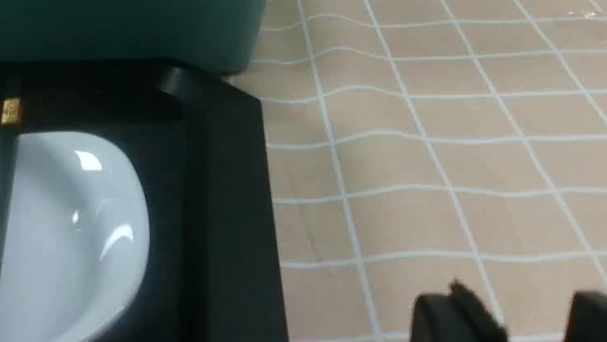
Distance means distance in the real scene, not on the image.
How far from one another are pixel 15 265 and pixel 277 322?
0.113 metres

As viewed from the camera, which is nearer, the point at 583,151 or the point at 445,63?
the point at 583,151

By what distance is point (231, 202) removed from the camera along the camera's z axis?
0.950 feet

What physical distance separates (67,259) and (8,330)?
37 millimetres

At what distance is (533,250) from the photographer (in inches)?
12.63

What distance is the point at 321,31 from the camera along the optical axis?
1.502 ft

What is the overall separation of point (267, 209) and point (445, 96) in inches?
6.35

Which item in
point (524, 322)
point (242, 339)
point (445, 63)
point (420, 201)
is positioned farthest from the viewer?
point (445, 63)

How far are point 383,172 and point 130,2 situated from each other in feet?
0.493

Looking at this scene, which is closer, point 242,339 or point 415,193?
point 242,339

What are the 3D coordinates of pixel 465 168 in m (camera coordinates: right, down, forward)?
(0.077, -0.001, 0.360)

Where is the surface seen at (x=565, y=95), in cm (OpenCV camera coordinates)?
(14.1, -4.1, 41.5)

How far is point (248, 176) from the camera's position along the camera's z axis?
301mm

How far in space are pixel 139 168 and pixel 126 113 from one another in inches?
1.78

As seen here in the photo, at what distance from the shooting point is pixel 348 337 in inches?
11.02

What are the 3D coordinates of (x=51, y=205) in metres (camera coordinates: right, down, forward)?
(-0.105, 0.014, 0.302)

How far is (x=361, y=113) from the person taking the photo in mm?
391

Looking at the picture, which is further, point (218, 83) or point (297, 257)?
point (218, 83)

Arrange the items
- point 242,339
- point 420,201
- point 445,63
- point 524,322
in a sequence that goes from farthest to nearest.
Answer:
point 445,63 → point 420,201 → point 524,322 → point 242,339

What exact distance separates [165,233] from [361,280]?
0.280ft

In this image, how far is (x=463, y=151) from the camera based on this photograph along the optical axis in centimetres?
37.1

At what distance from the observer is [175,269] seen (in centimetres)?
29.8

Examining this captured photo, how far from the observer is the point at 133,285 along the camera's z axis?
0.835 feet
